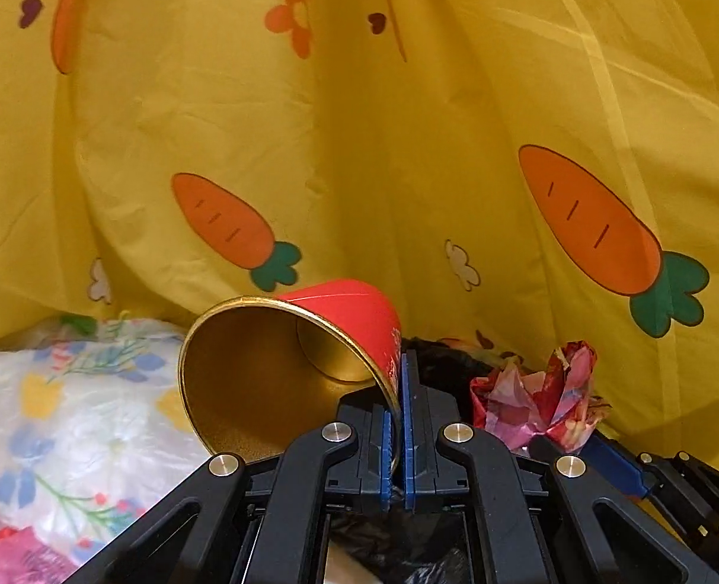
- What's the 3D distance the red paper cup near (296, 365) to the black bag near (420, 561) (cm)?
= 17.0
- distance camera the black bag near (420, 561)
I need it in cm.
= 19.3
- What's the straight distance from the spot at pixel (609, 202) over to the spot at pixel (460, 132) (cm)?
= 16.1
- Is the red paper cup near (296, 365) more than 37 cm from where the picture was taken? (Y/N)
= N
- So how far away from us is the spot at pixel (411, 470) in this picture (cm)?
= 7.3
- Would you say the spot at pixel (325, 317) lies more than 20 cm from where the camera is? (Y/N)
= N
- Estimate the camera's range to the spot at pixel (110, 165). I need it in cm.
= 30.7
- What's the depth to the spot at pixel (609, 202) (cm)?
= 16.2
